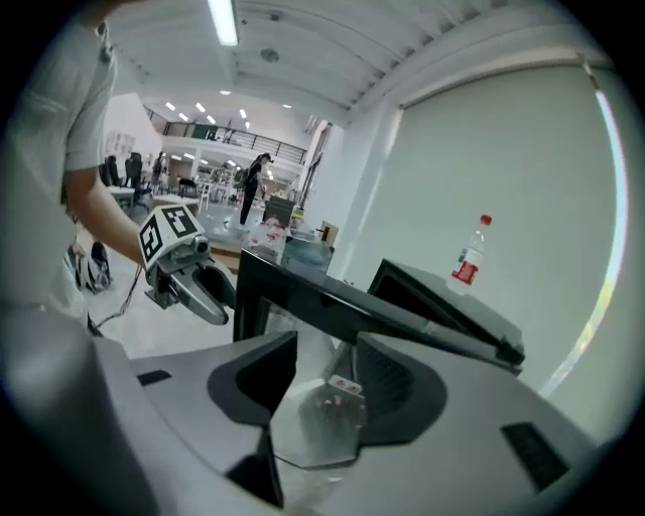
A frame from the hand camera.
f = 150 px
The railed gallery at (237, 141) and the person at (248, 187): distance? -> approximately 13.8 ft
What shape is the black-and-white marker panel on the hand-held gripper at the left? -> It is a square.
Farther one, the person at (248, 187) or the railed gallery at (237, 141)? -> the railed gallery
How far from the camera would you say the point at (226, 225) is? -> approximately 9.5 ft
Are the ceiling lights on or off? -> The ceiling lights are on.
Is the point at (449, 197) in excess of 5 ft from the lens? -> no
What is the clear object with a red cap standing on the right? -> It is a plastic drink bottle with a red label.
